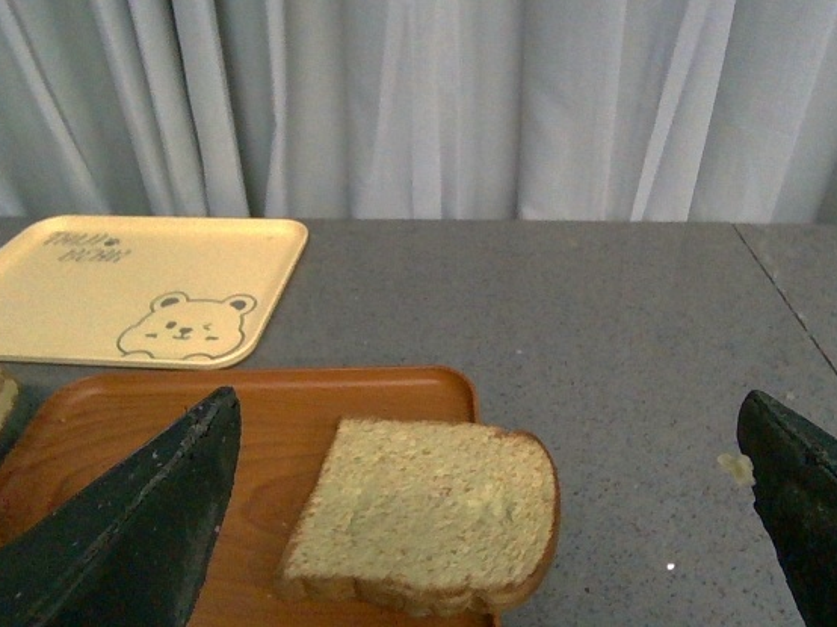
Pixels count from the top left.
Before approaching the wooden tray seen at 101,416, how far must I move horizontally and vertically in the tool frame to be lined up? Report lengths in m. 0.252m to the left, then 0.235m down
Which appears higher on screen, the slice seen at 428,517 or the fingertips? the fingertips
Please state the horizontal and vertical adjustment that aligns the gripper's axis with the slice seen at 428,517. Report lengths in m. 0.015m to the left, then 0.210m down
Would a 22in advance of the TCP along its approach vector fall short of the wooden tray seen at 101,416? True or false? false
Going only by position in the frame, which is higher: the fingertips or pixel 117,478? the fingertips
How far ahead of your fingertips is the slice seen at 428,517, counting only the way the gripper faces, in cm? about 14.0cm
